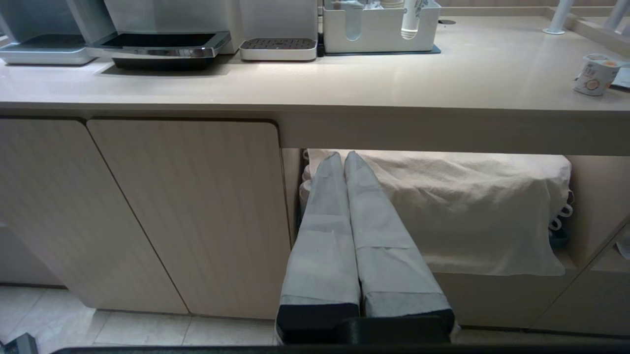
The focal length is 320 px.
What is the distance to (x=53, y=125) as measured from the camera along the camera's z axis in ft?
2.186

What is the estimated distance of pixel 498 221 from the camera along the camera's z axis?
0.879 metres

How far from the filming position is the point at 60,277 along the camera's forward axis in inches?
43.85

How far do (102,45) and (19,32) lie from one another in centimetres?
33.9

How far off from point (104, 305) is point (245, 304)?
57.8 centimetres

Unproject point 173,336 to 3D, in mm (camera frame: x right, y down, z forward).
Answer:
(-523, 572, 1160)

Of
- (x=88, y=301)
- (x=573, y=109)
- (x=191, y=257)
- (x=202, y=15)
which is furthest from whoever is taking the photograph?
(x=88, y=301)

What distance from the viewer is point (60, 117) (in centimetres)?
65.7

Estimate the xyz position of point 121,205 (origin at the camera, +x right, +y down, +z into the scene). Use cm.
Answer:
(-50.0, 6.5, 81.5)

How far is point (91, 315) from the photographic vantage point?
4.027ft

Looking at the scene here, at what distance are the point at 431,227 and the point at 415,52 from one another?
18.86 inches

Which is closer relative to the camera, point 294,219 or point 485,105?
point 485,105

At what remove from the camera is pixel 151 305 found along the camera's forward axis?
1161 mm

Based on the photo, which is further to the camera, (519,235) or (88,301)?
(88,301)

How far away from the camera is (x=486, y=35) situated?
92.3 centimetres

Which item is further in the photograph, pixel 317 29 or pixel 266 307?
pixel 266 307

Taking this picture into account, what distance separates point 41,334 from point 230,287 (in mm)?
801

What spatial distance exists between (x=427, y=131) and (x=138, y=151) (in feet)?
1.999

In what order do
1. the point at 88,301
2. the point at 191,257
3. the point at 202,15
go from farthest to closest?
the point at 88,301
the point at 191,257
the point at 202,15

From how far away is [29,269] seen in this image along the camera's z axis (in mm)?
1276

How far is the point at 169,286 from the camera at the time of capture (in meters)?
1.063

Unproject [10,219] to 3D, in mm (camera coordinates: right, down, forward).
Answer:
(-880, 112, 914)

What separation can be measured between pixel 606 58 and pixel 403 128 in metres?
0.391
